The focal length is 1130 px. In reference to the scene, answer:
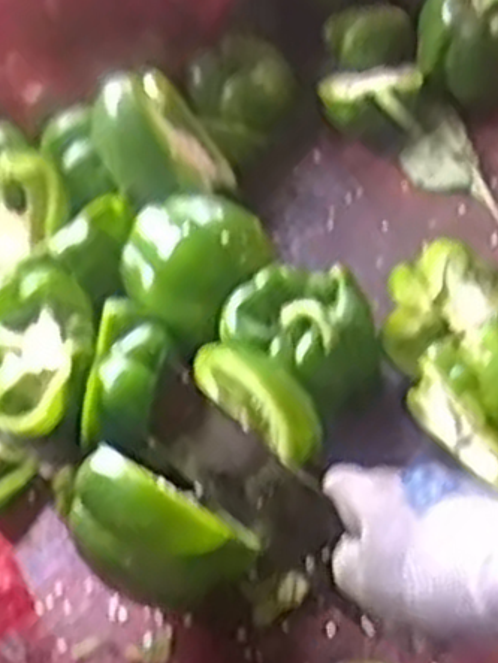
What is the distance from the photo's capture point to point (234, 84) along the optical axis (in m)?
0.83

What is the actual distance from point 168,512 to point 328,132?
0.41m

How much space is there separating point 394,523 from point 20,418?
26.2cm

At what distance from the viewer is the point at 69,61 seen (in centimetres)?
84.1

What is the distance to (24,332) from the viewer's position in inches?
26.35

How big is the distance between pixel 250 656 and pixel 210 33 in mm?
488

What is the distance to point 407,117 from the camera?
0.80 metres

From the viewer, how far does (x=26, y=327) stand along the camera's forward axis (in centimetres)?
67.0

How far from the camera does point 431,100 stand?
2.741 ft

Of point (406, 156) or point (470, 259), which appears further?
point (406, 156)

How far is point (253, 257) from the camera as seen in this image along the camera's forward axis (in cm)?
68.9

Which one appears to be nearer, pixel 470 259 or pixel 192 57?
pixel 470 259

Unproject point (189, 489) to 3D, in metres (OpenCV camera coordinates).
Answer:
(-0.032, 0.085, 0.622)

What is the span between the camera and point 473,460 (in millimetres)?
605

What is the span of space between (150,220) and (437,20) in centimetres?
28.8

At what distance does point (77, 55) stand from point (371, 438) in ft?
1.22

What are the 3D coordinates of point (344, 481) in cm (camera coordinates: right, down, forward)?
(4.6, 7.1, 53.8)

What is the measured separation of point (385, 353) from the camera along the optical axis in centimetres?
67.7

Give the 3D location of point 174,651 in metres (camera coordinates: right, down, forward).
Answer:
(-0.037, 0.164, 0.590)

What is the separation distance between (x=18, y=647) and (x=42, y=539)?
2.73 inches
